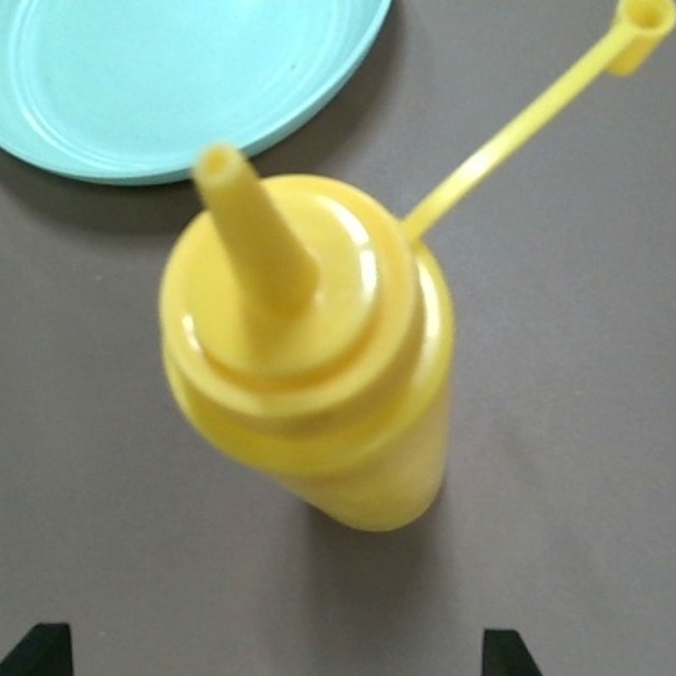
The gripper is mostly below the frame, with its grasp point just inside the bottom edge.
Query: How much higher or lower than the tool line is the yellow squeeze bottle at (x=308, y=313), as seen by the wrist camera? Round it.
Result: 8cm up in the wrist view.
